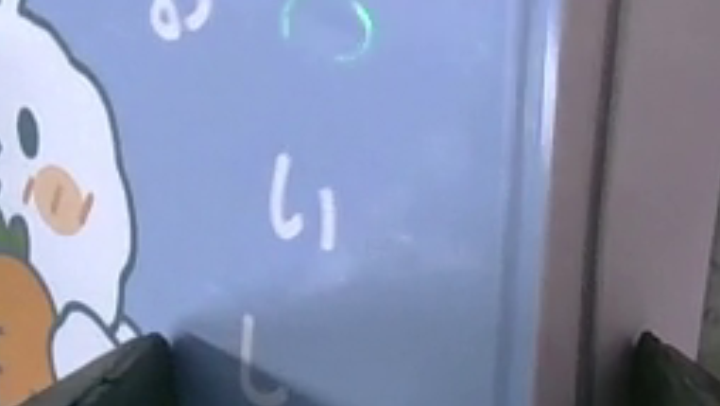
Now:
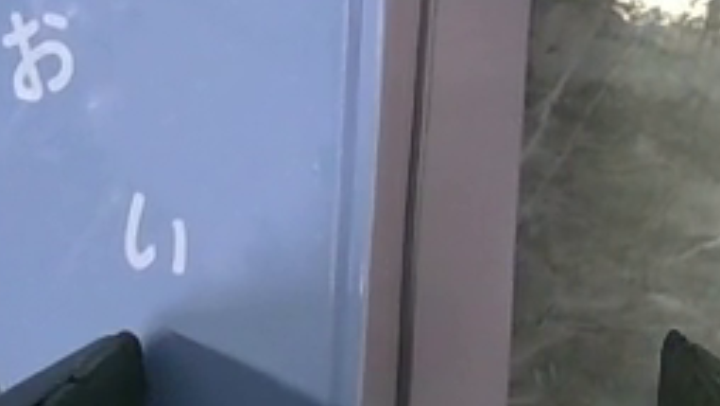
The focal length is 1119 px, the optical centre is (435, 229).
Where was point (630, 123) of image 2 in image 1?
out of view
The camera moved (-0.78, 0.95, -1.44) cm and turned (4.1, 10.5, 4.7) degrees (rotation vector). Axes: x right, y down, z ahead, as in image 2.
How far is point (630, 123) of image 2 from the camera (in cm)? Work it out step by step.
In image 1: out of view, so can't triangulate
Depth by eye ≈ 18.1 cm
